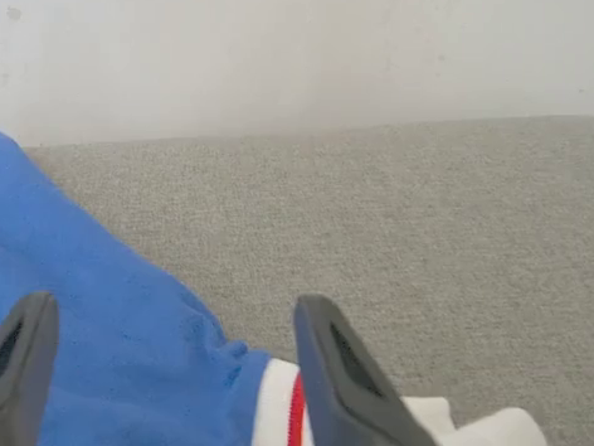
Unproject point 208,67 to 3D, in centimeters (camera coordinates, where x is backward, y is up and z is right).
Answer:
(-46.2, 11.6, -6.7)

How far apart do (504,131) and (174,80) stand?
0.750 feet

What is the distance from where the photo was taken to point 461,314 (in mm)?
258

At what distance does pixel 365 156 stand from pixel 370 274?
111 millimetres

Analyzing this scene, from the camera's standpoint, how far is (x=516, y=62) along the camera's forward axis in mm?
503

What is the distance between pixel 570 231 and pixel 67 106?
34.7cm

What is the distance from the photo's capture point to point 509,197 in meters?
0.334

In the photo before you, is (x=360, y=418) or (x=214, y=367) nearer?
(x=360, y=418)

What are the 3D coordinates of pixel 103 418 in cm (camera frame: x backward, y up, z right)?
(-17.8, -5.9, -5.7)

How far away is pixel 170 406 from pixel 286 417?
0.123ft

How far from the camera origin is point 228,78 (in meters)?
0.470

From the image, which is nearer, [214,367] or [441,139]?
[214,367]

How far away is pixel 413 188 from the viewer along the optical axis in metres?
0.334

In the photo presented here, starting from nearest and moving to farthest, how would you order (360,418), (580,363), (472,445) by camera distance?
(360,418) < (472,445) < (580,363)

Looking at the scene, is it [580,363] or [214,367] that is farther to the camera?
[580,363]

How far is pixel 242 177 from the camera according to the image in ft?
1.101

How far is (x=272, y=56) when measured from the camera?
18.34 inches

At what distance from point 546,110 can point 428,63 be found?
4.36 inches

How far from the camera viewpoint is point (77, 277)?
0.782ft

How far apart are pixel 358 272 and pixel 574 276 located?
0.299 ft

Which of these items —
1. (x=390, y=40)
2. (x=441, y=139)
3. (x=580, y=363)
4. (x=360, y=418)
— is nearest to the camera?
(x=360, y=418)

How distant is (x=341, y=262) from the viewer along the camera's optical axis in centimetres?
27.5

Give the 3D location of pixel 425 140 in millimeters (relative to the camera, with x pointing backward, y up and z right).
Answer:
(-391, 49, 74)
